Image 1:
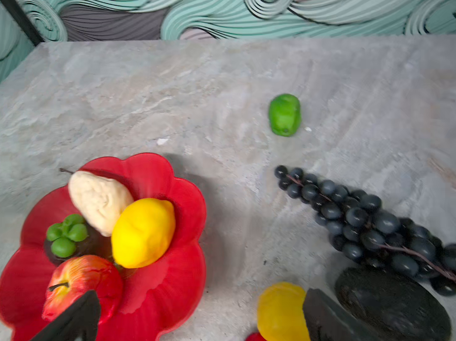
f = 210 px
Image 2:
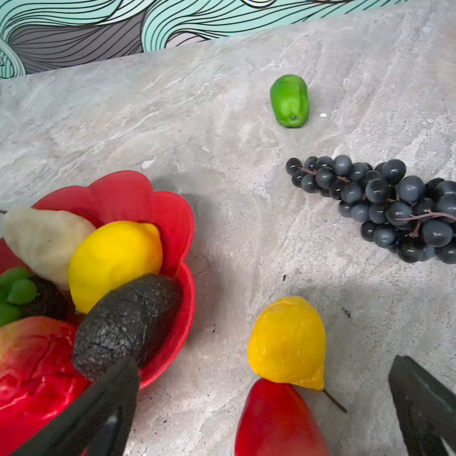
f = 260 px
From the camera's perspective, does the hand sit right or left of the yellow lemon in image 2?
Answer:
Right.
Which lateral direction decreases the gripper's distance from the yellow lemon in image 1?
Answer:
Left.
